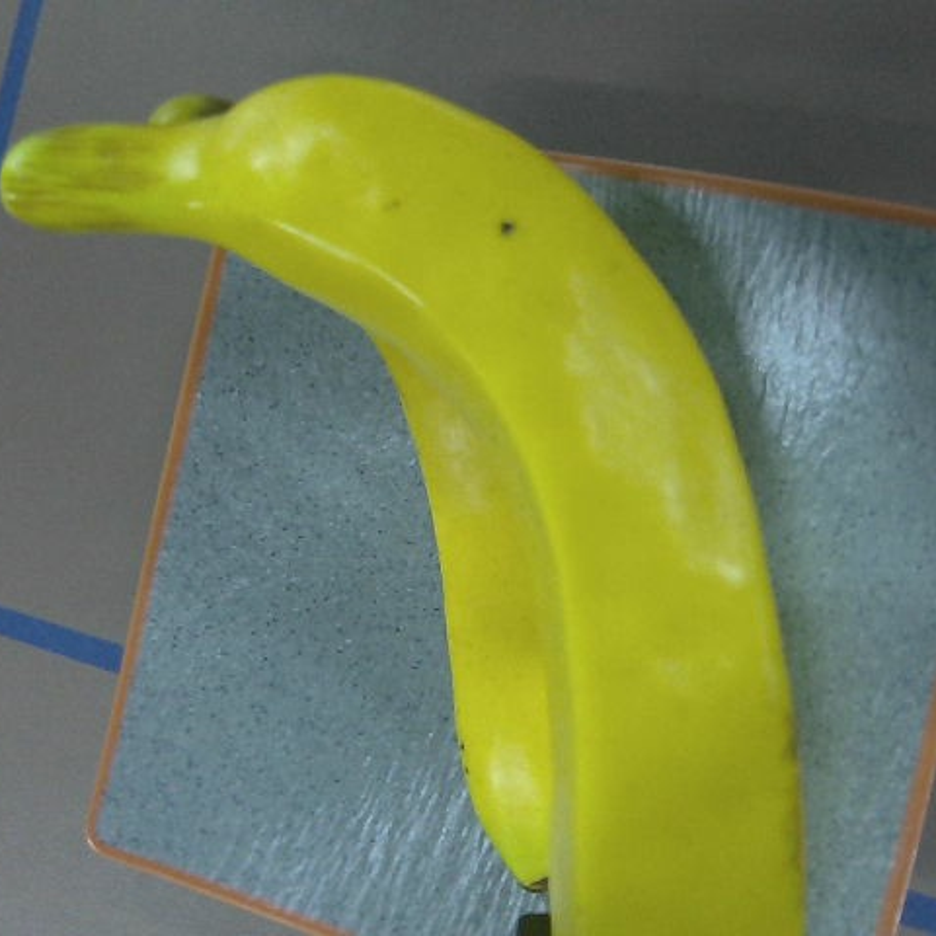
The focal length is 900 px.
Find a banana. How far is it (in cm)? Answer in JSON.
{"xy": [623, 683], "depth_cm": 13.3}
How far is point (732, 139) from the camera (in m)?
0.279
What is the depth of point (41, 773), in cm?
32.4
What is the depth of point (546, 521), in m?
0.136
